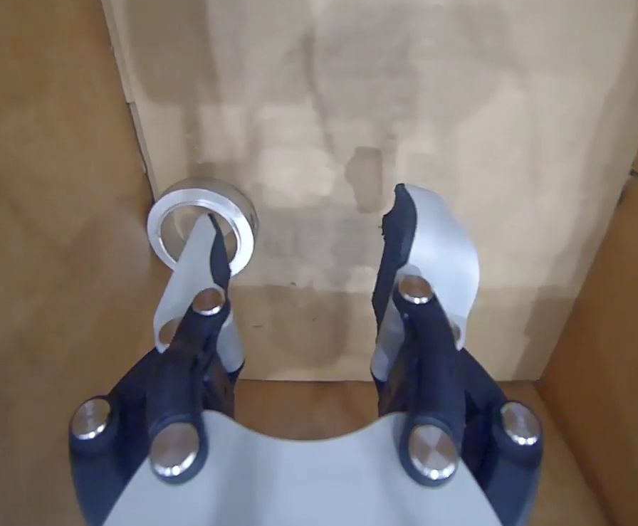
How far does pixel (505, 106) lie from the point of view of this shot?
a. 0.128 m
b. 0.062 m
a.
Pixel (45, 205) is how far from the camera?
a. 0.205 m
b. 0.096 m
b.
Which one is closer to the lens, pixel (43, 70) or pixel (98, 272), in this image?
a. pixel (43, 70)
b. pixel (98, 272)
a.
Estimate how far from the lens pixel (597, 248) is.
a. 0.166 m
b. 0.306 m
a.
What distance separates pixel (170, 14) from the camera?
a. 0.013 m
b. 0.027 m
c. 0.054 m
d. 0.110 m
d.
